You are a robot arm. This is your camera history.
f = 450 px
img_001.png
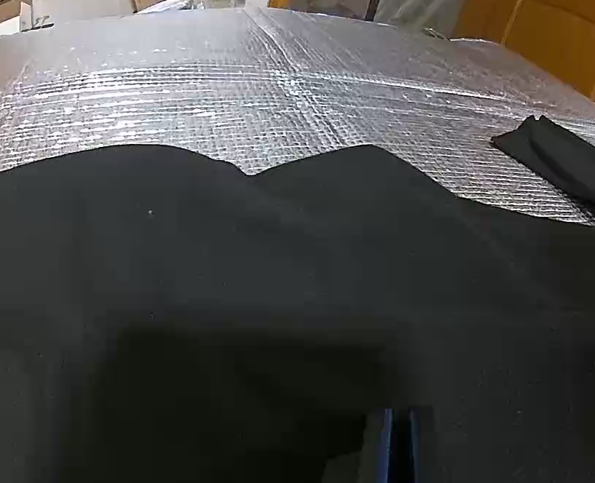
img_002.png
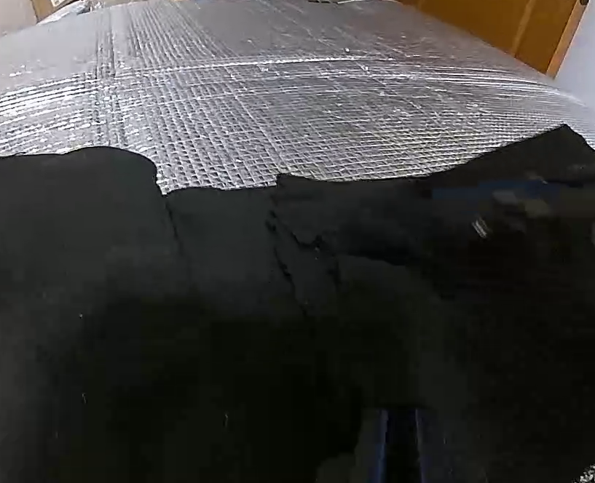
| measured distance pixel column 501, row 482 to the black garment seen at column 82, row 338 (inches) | 5.0 |
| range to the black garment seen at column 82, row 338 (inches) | 4.3 |
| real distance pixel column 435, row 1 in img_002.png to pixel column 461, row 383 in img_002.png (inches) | 57.4 |
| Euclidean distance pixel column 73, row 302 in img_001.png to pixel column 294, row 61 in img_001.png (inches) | 12.2 |
